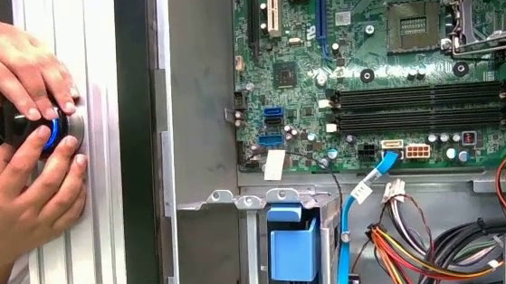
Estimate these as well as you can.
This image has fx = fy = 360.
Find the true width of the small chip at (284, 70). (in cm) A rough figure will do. 2
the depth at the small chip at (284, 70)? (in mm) 319
